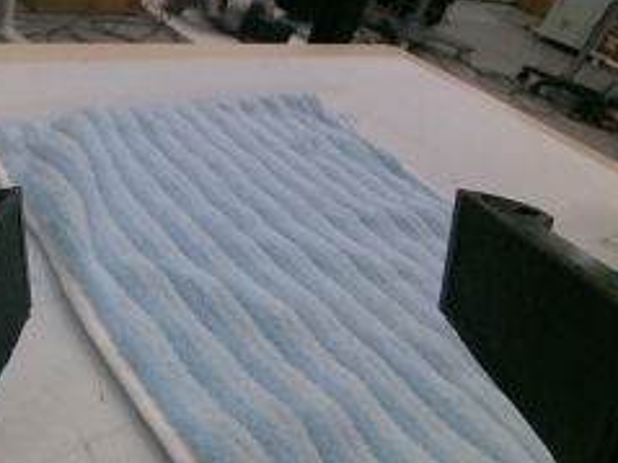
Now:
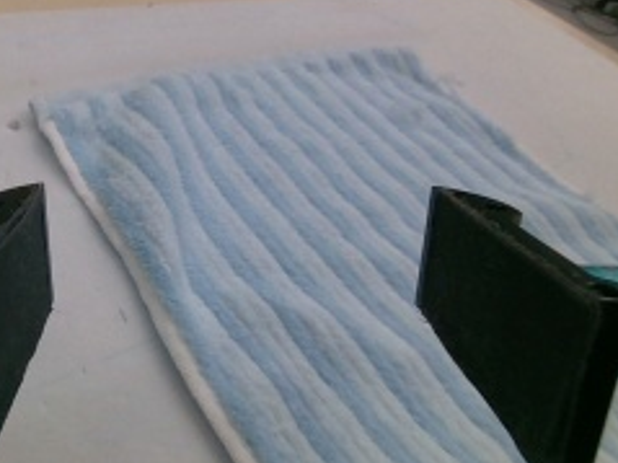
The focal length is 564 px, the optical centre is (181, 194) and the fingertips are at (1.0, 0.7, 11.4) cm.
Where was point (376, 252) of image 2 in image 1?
[265, 239]
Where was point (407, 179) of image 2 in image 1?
[301, 189]
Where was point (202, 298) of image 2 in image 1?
[105, 267]
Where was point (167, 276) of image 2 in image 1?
[74, 246]
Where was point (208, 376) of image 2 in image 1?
[105, 323]
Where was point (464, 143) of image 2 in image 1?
[356, 165]
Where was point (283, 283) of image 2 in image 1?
[179, 259]
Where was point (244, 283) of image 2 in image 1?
[144, 257]
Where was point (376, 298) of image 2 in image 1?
[261, 272]
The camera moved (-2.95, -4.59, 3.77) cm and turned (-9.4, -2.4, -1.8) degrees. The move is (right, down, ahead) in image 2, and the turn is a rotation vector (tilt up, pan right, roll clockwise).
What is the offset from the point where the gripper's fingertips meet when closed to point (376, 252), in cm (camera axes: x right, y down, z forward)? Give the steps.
Match in image 1: (265, 239)
Lens distortion: small
Corrected for the turn = (265, 239) rotated by (9.4, 2.4, 1.8) degrees = (289, 149)
Parallax in y = 149 − 252 = -103 px
Pixels from centre = 149 − 194 = -45 px
Depth = (focal length × move down − pixels from centre × move ahead) ÷ parallax = (564 × (-4.59) − (-45) × 3.77) ÷ (-103) = (-2588.76 − (-169.65)) ÷ (-103) = -2419.11 ÷ (-103) = 23.5 cm
Right of the camera = (x − centre x) × depth ÷ focal length = (376 − 181) × 23.5 ÷ 564 = 8.1 cm
Down from the camera = (y − centre y) × depth ÷ focal length = (252 − 194) × 23.5 ÷ 564 = 2.4 cm
From the fingertips = (right, down, depth) − fingertips = (8.1, 2.4, 23.5) − (1.0, 0.7, 11.4) = (7.1, 1.7, 12.1) cm
Between the fingers? no
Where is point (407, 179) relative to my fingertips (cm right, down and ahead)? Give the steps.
Match in image 1: (301, 189)
Lens distortion: small
Corrected for the turn = (301, 189) rotated by (9.4, 2.4, 1.8) degrees = (330, 99)
Parallax in y = 99 − 179 = -80 px
Pixels from centre = 99 − 194 = -95 px
Depth = (focal length × move down − pixels from centre × move ahead) ÷ parallax = (564 × (-4.59) − (-95) × 3.77) ÷ (-80) = (-2588.76 − (-358.15)) ÷ (-80) = -2230.61 ÷ (-80) = 27.9 cm
Right of the camera = (x − centre x) × depth ÷ focal length = (407 − 181) × 27.9 ÷ 564 = 11.2 cm
Down from the camera = (y − centre y) × depth ÷ focal length = (179 − 194) × 27.9 ÷ 564 = -0.7 cm
From the fingertips = (right, down, depth) − fingertips = (11.2, -0.7, 27.9) − (1.0, 0.7, 11.4) = (10.2, -1.4, 16.5) cm
Between the fingers? no
